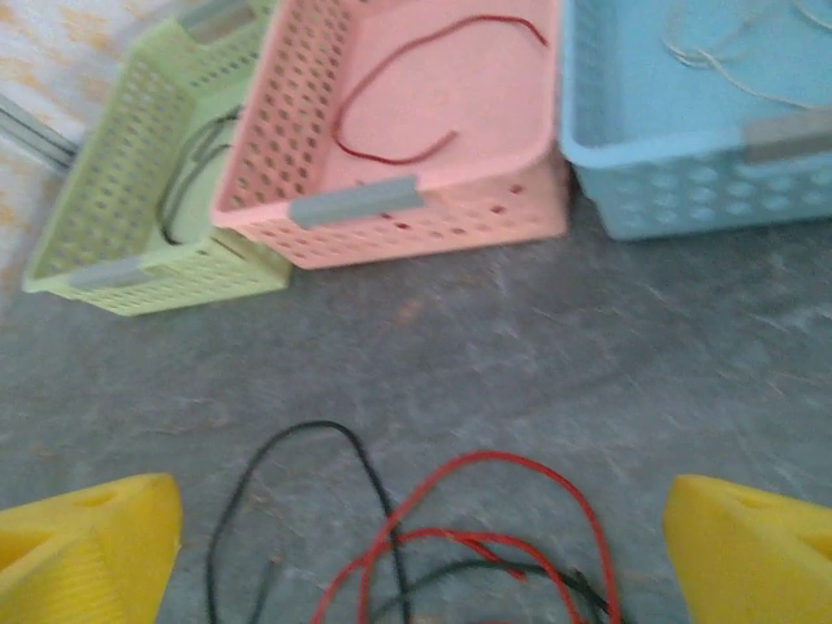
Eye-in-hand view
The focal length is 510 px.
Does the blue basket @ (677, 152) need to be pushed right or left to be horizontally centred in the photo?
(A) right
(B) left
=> B
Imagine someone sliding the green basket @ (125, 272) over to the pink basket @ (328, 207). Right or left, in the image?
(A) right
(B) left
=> A
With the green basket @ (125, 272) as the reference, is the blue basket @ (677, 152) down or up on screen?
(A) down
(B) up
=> B
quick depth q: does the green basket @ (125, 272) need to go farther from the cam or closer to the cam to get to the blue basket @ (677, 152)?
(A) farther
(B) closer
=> B
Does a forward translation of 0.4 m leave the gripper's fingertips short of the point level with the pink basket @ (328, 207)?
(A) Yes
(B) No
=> B
